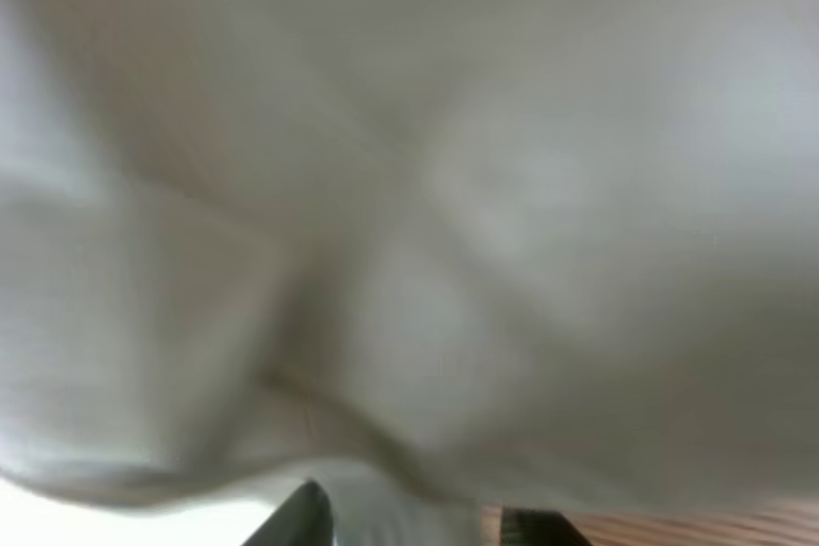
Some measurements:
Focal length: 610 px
Q: Is the gap between the fingertips and the white cloth at (x=444, y=232) smaller than 6.6 cm? Answer yes or no.
A: Yes
